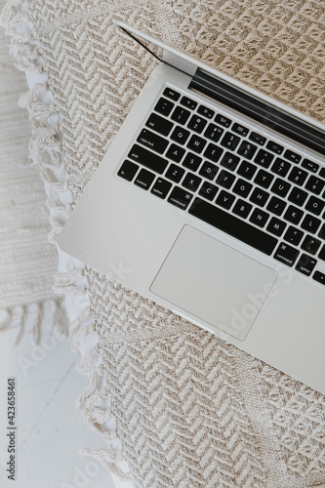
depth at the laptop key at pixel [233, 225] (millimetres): 757
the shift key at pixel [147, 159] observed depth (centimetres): 75.9
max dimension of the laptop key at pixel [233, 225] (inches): 3.6
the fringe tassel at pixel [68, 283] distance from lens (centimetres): 83.5
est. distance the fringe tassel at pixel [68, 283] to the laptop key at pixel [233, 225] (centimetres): 19.7
